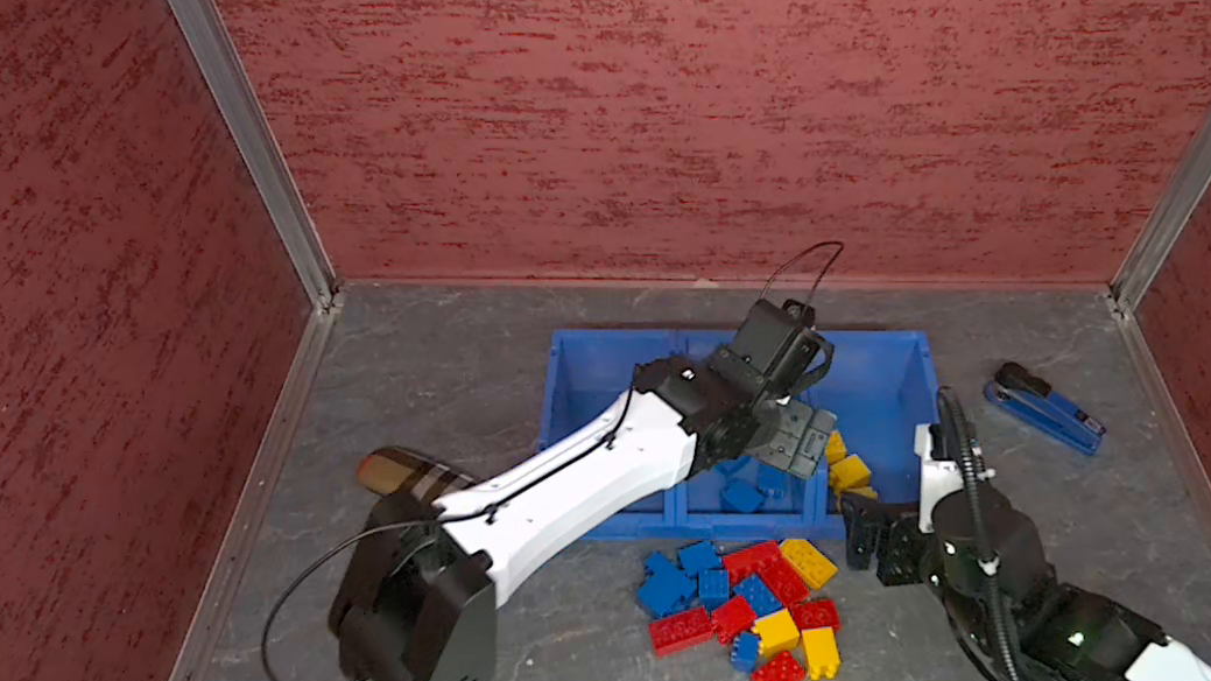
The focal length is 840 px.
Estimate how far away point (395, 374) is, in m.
1.144
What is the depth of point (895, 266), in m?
1.247
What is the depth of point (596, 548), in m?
0.978
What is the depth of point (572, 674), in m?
0.886
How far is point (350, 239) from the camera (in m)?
1.218
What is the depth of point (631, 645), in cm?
90.6
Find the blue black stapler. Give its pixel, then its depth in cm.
(1026, 398), 107.2 cm
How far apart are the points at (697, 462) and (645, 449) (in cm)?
6.1
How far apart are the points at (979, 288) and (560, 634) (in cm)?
77.0
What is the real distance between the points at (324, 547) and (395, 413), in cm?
19.6
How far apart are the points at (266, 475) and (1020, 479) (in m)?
0.954
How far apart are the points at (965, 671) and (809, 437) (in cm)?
32.6
